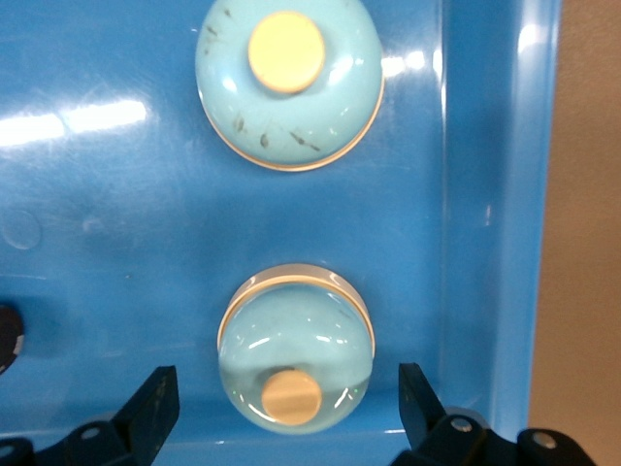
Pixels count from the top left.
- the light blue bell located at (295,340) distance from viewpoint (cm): 12.6
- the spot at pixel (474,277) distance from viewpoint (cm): 13.9
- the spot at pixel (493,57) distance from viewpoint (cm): 11.7
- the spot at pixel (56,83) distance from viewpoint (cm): 13.9
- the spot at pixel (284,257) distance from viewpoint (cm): 15.6
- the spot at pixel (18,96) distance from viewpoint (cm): 14.0
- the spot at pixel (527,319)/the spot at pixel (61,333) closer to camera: spot at pixel (527,319)
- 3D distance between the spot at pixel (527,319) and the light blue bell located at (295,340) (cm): 8.1
